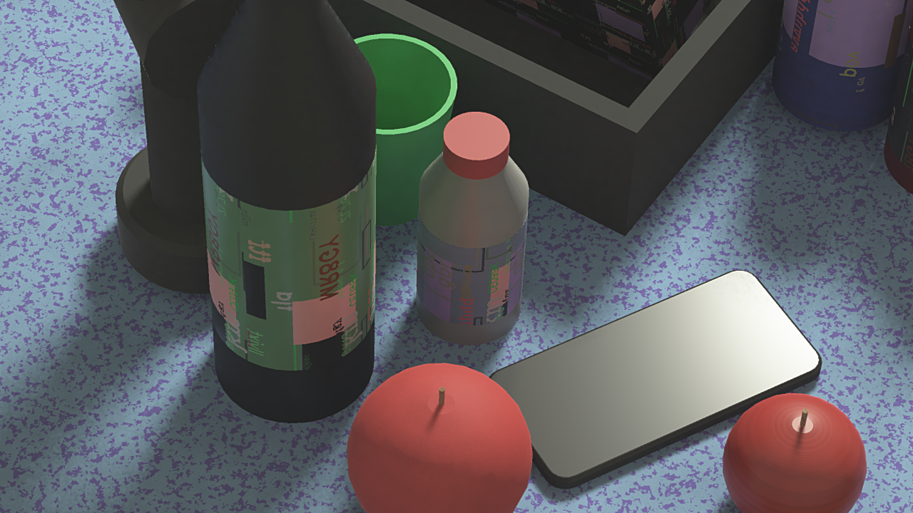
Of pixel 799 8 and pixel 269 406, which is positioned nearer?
pixel 269 406

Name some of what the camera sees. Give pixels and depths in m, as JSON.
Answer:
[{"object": "phone", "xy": [657, 377], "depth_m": 1.277}]

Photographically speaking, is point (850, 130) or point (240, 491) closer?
point (240, 491)

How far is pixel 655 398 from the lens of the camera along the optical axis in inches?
49.96

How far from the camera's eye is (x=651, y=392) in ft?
4.170

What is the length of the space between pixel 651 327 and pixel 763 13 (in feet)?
0.619

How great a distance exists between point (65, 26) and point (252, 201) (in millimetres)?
321

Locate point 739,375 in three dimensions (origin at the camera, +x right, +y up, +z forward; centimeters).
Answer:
(13.4, -5.6, 127.9)

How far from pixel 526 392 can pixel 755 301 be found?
126mm

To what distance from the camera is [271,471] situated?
1246 millimetres

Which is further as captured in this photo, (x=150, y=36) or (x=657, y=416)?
(x=657, y=416)

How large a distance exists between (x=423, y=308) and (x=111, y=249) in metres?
0.160

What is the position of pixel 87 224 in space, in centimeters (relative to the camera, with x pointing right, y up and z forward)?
(-18.3, 1.6, 134.1)

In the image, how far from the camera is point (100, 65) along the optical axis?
1.412 meters

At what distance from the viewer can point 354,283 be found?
1208 millimetres

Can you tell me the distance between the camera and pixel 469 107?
4.426 feet

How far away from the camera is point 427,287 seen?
1.280 meters

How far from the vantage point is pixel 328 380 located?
4.088ft
